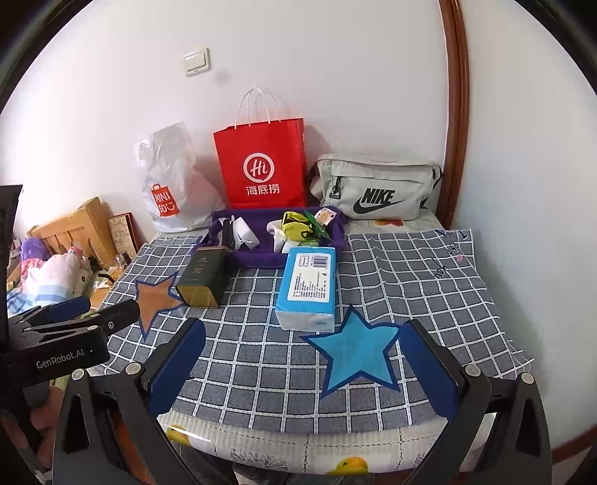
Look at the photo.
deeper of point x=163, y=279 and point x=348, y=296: point x=163, y=279
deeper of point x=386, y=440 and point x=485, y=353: point x=485, y=353
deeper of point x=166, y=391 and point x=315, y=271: point x=315, y=271
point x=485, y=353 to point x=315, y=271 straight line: 34 centimetres
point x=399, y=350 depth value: 31 centimetres
